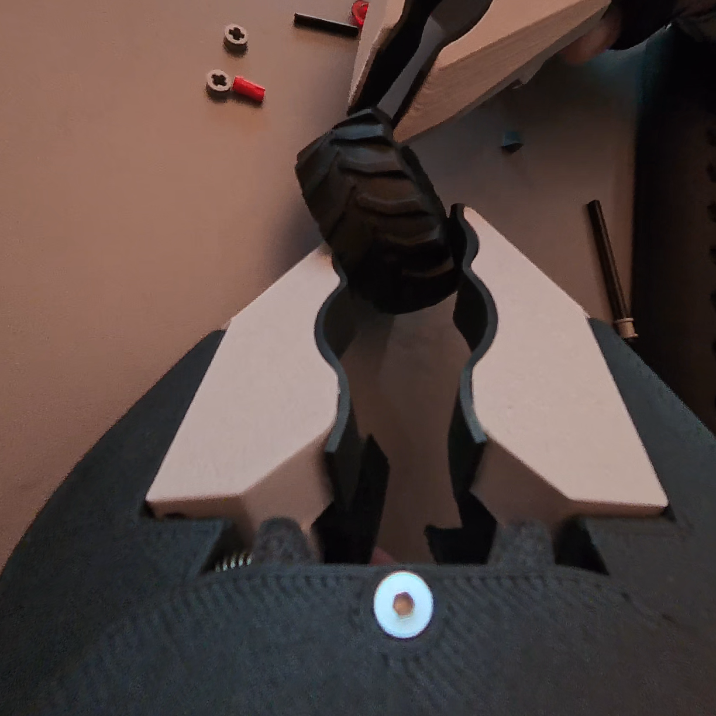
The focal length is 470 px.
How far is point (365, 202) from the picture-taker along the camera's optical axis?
0.104m

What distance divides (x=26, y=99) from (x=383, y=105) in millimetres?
110

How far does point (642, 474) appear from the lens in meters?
0.066

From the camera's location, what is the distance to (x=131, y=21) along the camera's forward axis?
0.139 meters

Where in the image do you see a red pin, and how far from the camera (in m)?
(248, 87), 0.144 m

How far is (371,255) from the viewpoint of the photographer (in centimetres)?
10.9

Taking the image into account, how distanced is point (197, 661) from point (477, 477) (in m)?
0.041

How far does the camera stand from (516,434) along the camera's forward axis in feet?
0.237

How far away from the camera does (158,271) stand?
0.447 ft

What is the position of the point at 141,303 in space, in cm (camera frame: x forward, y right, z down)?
(13.4, -5.8, -1.6)

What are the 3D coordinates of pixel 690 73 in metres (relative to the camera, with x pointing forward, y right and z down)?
(0.198, 0.166, -0.141)

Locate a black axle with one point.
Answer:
(608, 264)

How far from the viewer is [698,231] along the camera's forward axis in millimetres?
182

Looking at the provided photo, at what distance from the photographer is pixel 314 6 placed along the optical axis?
159mm

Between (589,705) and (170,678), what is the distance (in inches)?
1.52
